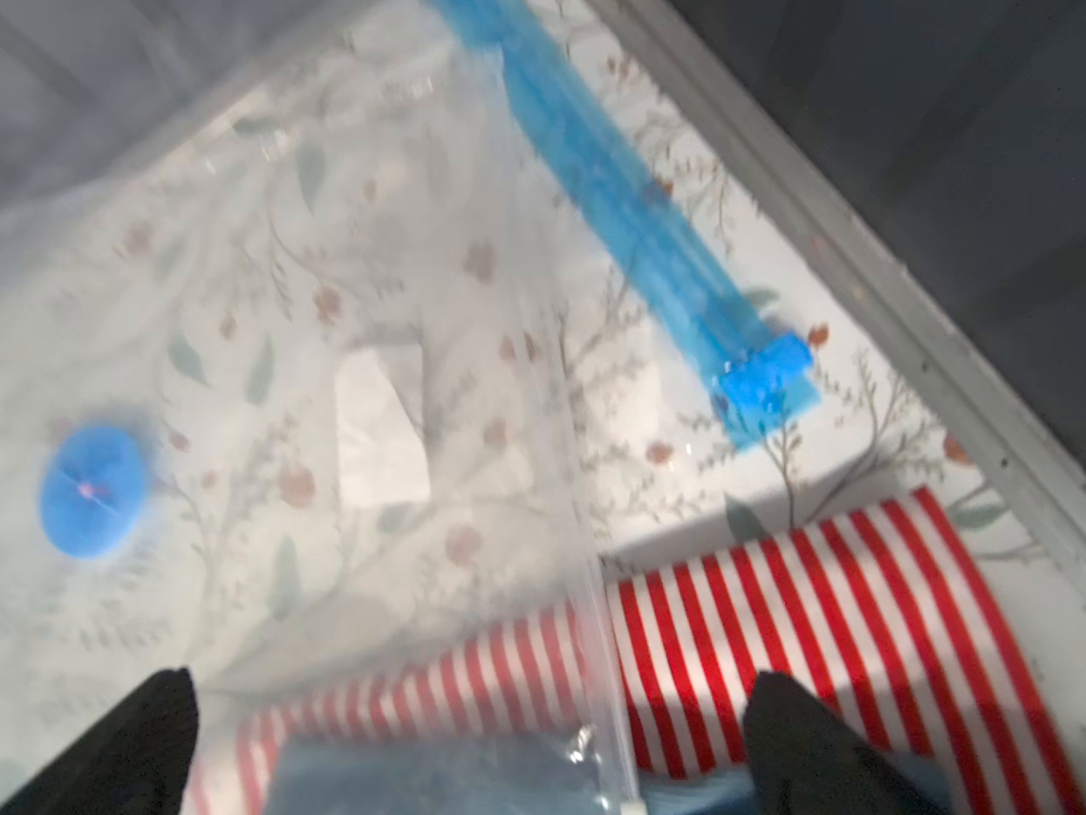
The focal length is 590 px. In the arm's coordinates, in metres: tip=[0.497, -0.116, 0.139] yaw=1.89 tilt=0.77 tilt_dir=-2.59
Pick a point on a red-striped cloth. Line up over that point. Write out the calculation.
Red-striped cloth: at (843, 611)
Where the gripper would land: (549, 624)
Gap right in the picture ≈ 0.090 m
Gap up in the picture ≈ 0.008 m
Picture right, in the arm's axes = (cos(yaw), sin(yaw)) = (cos(1.89), sin(1.89)) = (-0.314, 0.949)
Picture up, in the arm's axes = (-sin(yaw), cos(yaw)) = (-0.949, -0.314)
Move = gap right × picture right + gap up × picture up = 0.090 × (-0.314, 0.949) + 0.008 × (-0.949, -0.314) = (-0.036, 0.083) m
Target = tip + move = (0.497, -0.116) + (-0.036, 0.083) = (0.461, -0.033) m
Length of the move = √((-0.036)² + 0.083²) = 0.090 m
Lined up before moving (within 0.02 m)? 0.090 ≥ 0.02, so no
